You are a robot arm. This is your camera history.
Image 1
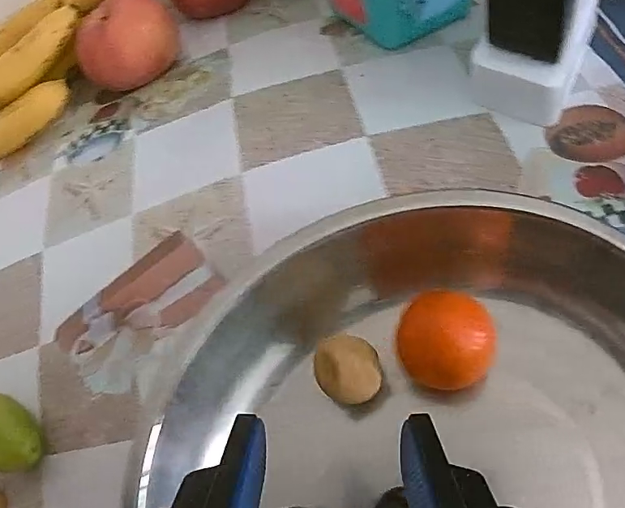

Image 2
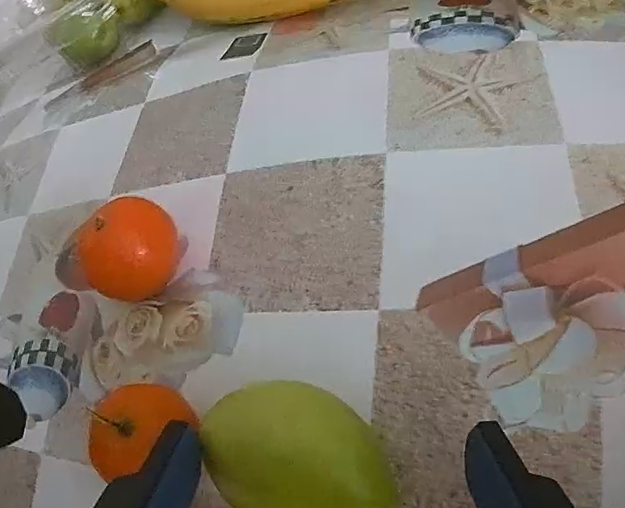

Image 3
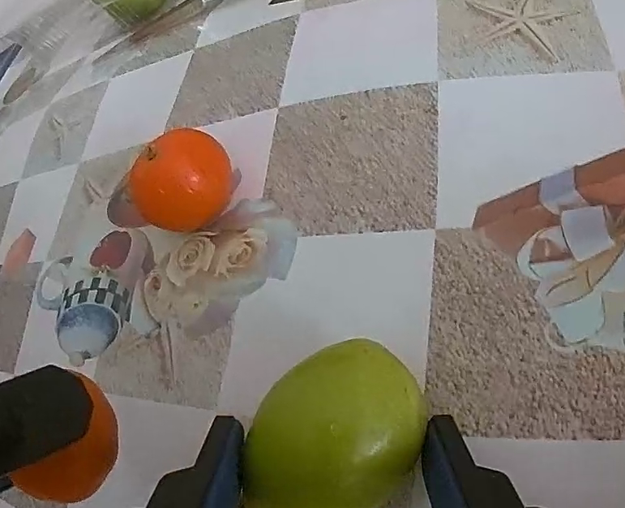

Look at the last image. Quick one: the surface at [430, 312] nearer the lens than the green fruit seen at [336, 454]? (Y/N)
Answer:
N
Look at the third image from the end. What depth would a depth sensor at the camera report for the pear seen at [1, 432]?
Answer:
I'd estimate 190mm.
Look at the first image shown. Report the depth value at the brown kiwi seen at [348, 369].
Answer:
I'd say 176mm.
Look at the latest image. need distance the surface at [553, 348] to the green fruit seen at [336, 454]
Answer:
Straight line: 65mm.
